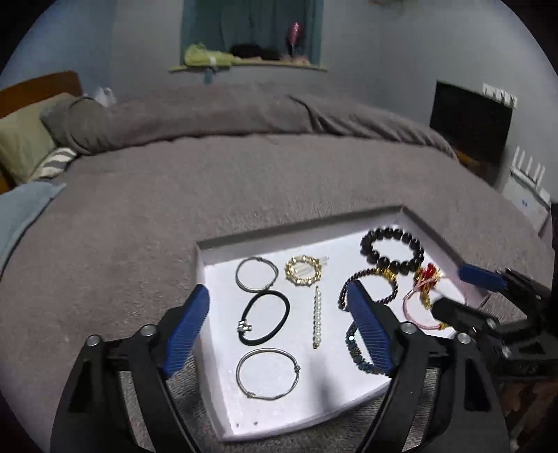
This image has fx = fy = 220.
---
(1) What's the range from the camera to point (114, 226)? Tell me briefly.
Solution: Point (114, 226) sits 10.7 inches from the camera.
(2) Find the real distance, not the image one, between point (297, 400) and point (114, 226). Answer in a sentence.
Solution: Measured point to point, point (297, 400) and point (114, 226) are 13.4 inches apart.
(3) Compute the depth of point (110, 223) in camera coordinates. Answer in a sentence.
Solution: From the viewpoint of this photo, point (110, 223) is 11.0 inches away.
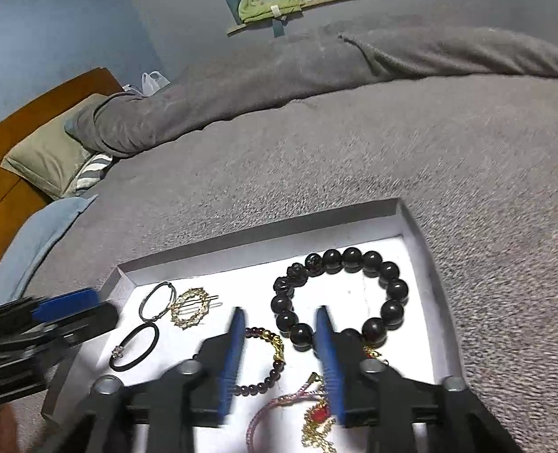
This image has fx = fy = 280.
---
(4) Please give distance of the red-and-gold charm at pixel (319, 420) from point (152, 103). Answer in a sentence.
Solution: The 3D distance between the red-and-gold charm at pixel (319, 420) and point (152, 103) comes to 45.0 inches.
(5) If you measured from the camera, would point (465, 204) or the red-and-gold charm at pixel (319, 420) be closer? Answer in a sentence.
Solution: Comparing point (465, 204) and the red-and-gold charm at pixel (319, 420), the smaller distance from the camera belongs to the red-and-gold charm at pixel (319, 420).
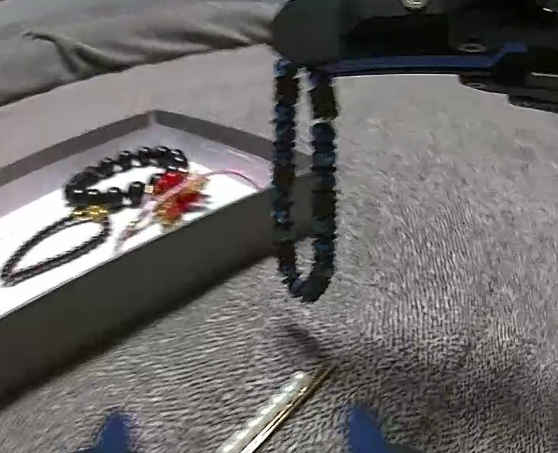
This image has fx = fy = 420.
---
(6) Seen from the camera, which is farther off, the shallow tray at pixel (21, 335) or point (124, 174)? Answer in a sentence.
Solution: Between the shallow tray at pixel (21, 335) and point (124, 174), the one lying at greater depth is point (124, 174).
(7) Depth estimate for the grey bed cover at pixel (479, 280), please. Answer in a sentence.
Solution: The camera is separated from the grey bed cover at pixel (479, 280) by 7.3 inches.
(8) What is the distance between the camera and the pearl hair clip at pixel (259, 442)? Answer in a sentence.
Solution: The z-distance from the camera to the pearl hair clip at pixel (259, 442) is 4.5 inches.
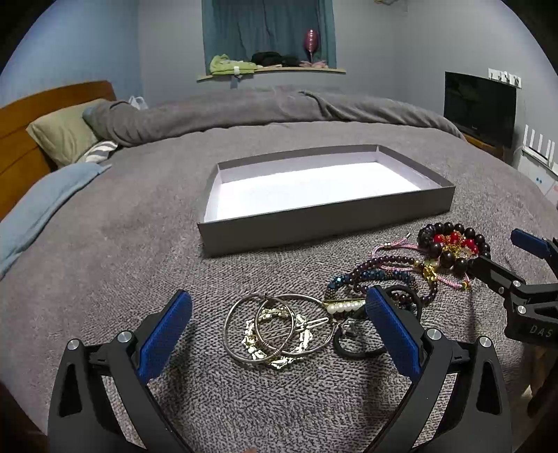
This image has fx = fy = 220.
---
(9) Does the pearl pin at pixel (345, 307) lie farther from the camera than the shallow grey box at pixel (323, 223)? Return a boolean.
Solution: false
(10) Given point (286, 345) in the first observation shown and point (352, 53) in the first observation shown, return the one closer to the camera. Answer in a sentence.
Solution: Of point (286, 345) in the first observation shown and point (352, 53) in the first observation shown, nearest the camera position is point (286, 345) in the first observation shown.
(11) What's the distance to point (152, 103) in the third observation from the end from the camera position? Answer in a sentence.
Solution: The z-distance from the camera to point (152, 103) in the third observation from the end is 36.9 inches.
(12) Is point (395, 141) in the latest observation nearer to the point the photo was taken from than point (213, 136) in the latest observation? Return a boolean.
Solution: true
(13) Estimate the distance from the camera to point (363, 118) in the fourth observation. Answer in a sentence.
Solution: The camera sees point (363, 118) in the fourth observation at a depth of 28.6 inches.
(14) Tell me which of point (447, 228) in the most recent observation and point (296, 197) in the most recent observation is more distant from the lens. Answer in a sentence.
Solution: Between point (447, 228) in the most recent observation and point (296, 197) in the most recent observation, the more distant from the lens is point (296, 197) in the most recent observation.
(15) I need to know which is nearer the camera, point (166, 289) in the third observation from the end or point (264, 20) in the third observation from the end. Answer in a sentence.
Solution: Looking at point (166, 289) in the third observation from the end and point (264, 20) in the third observation from the end, what sits nearer the lens is point (166, 289) in the third observation from the end.
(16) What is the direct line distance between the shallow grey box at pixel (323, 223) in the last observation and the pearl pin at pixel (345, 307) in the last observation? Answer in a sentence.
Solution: The shallow grey box at pixel (323, 223) in the last observation and the pearl pin at pixel (345, 307) in the last observation sit about 3.1 inches from each other.
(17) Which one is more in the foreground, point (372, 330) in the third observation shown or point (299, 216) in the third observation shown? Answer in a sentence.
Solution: Comparing how far point (372, 330) in the third observation shown and point (299, 216) in the third observation shown are from the camera, the nearer is point (372, 330) in the third observation shown.
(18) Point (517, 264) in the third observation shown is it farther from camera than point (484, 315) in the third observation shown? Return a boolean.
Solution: true
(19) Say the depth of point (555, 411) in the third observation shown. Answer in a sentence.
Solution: The camera sees point (555, 411) in the third observation shown at a depth of 5.4 inches.
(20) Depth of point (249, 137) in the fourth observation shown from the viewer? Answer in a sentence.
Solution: Point (249, 137) in the fourth observation shown has a depth from the camera of 23.5 inches.
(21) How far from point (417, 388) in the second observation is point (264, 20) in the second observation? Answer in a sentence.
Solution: The distance of point (264, 20) in the second observation from point (417, 388) in the second observation is about 90.0 inches.
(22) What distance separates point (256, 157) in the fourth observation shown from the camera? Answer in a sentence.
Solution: Point (256, 157) in the fourth observation shown is at a depth of 12.9 inches.
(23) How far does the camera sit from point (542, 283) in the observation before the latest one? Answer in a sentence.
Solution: The z-distance from the camera to point (542, 283) in the observation before the latest one is 7.7 inches.
